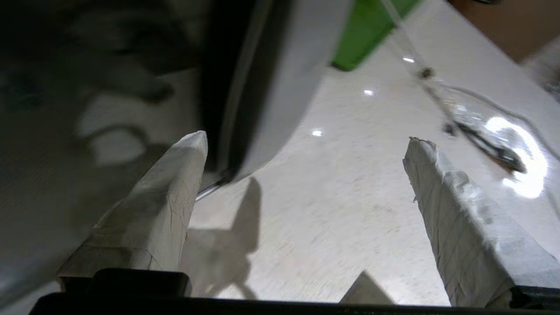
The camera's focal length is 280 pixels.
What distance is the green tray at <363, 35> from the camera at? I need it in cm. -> About 46.9 cm.
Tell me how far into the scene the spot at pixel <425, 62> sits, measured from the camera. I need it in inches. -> About 19.3 in.
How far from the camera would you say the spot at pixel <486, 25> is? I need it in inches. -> About 50.7 in.
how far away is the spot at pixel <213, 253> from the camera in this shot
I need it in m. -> About 0.265 m.
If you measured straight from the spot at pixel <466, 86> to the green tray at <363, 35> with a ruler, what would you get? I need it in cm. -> About 21.1 cm.
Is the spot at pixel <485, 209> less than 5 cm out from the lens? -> No.
